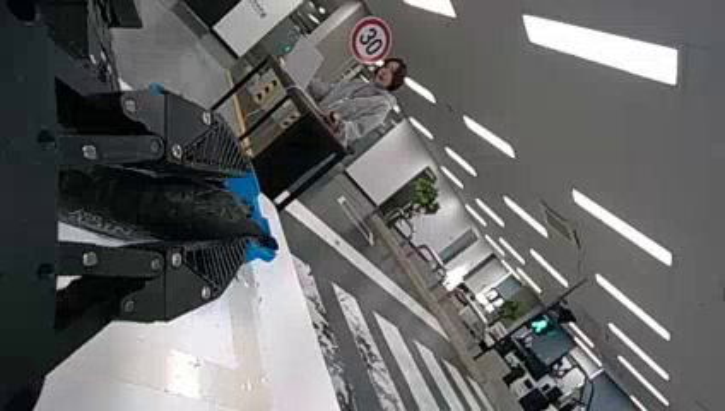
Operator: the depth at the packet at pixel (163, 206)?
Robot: Approximately 0.6 ft.
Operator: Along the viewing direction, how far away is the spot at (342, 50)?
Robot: Approximately 22.0 ft.
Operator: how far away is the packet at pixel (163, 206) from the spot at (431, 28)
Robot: Approximately 18.5 ft.
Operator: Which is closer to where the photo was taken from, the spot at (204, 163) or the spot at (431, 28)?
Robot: The spot at (204, 163).
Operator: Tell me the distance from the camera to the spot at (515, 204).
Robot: Approximately 22.9 ft.
